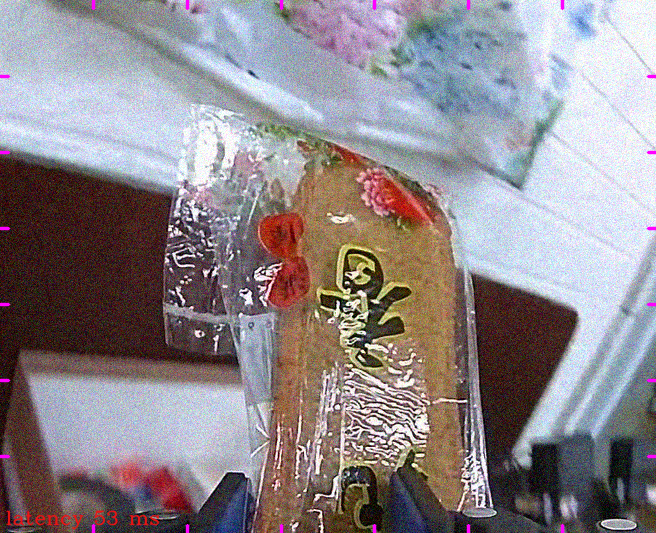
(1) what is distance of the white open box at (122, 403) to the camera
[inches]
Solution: 16.7 inches
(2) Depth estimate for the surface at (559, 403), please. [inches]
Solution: 37.0 inches
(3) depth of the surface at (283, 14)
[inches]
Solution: 15.3 inches
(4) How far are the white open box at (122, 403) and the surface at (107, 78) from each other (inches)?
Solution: 8.7 inches
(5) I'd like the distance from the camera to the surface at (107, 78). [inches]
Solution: 14.4 inches
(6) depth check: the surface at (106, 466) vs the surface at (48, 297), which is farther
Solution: the surface at (106, 466)
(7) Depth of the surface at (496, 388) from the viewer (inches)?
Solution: 28.0 inches
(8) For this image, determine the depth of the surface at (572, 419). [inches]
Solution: 38.0 inches
